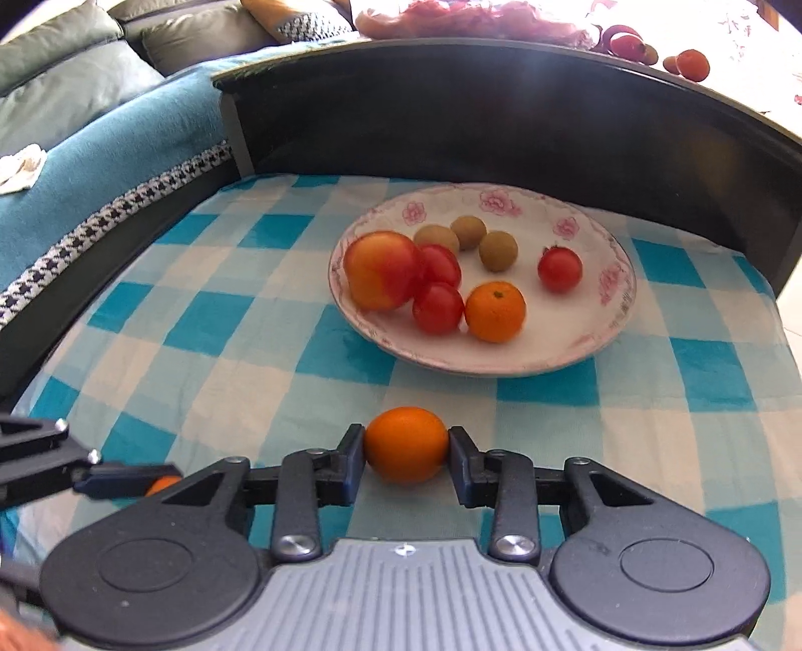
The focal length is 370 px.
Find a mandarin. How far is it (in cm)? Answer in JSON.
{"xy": [495, 312], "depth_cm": 18.1}
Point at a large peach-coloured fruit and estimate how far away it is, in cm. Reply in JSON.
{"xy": [384, 271], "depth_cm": 17.8}
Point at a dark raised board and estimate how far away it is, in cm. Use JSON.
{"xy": [502, 110], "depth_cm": 25.5}
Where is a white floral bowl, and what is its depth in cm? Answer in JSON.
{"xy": [577, 346], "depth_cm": 16.5}
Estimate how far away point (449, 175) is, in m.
0.32
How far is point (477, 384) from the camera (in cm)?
18.8
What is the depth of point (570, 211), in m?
0.23
